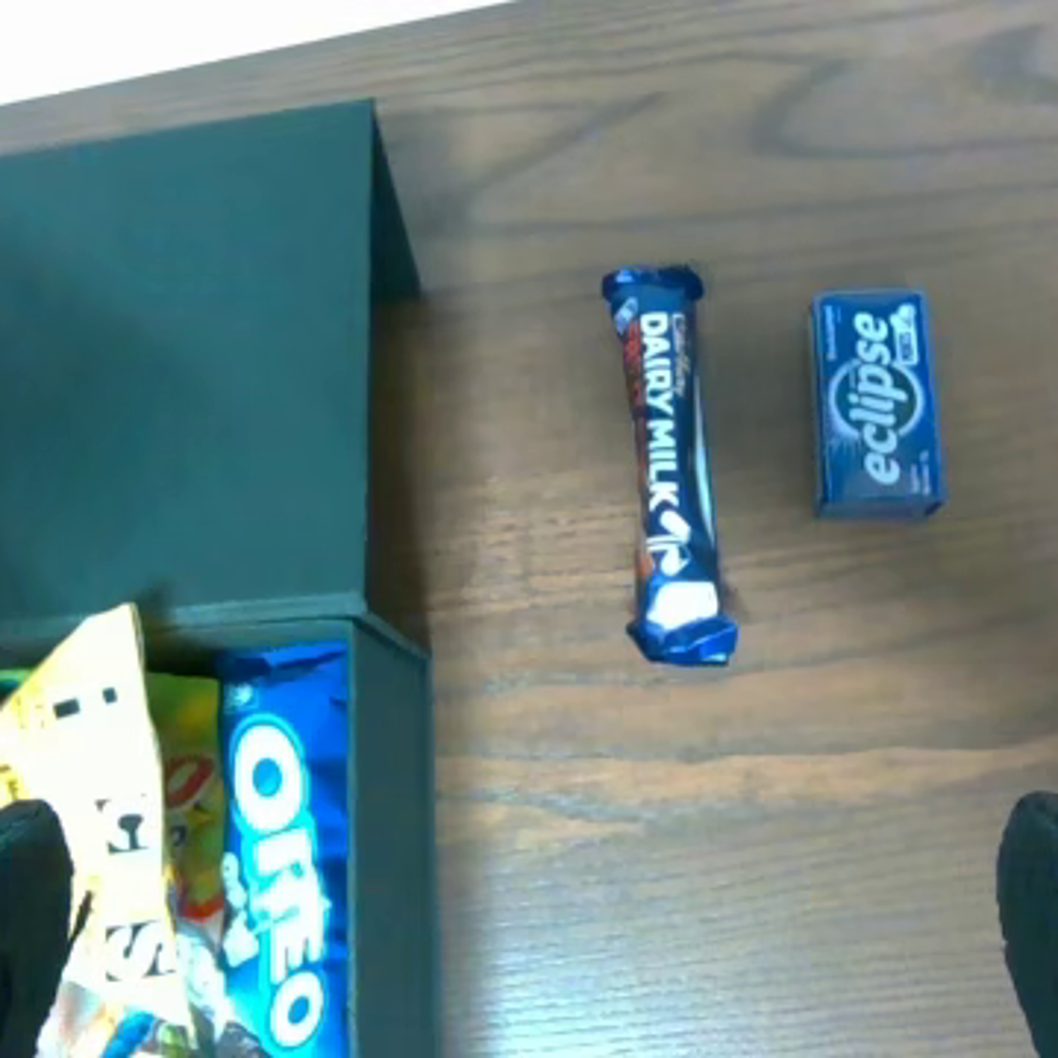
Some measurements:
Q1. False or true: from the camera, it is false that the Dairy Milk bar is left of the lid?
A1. True.

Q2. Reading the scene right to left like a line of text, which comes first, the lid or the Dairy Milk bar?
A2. The Dairy Milk bar.

